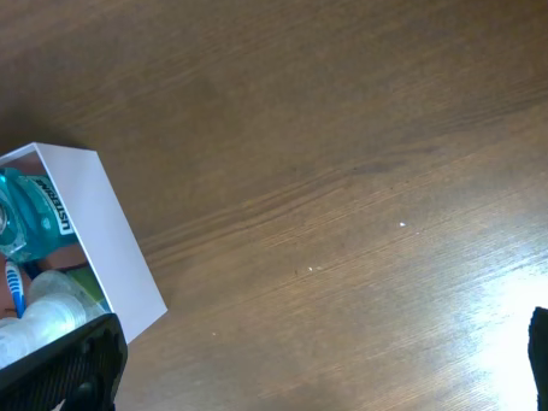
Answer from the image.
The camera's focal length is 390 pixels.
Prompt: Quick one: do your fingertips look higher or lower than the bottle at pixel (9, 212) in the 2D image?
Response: lower

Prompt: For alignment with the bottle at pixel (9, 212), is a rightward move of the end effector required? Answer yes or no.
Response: no

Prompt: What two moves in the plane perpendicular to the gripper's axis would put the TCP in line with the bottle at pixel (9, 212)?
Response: left 0.224 m, down 0.060 m

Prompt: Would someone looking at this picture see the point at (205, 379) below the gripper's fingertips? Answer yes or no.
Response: yes

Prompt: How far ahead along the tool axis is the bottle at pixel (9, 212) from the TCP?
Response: 0.180 m

